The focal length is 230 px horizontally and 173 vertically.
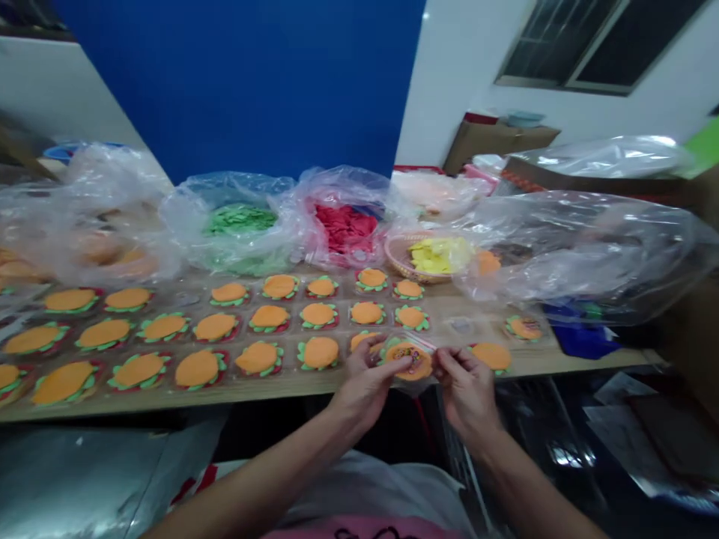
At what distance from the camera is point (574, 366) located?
0.316m

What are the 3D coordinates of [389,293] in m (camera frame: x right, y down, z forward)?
(0.050, 0.053, 0.388)

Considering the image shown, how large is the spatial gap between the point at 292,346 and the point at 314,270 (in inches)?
6.05

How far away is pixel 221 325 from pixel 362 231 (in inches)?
12.65

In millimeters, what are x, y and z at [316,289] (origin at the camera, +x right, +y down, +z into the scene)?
(-70, 42, 380)

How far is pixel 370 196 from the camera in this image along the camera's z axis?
0.420 metres

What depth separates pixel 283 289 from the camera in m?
0.372

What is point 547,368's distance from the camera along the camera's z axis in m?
0.312

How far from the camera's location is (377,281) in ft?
1.230

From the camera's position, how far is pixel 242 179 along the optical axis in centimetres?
39.0

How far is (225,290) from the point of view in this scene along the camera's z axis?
359 mm

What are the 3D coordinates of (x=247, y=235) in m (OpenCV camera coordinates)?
(-0.177, -0.072, 0.376)

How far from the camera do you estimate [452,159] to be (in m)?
0.782

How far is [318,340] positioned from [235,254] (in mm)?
214

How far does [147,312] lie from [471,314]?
488 millimetres

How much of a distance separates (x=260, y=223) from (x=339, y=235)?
142 mm

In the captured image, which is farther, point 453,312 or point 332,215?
point 332,215

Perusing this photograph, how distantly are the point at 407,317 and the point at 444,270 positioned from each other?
137 millimetres

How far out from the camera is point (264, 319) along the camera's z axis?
1.142 ft
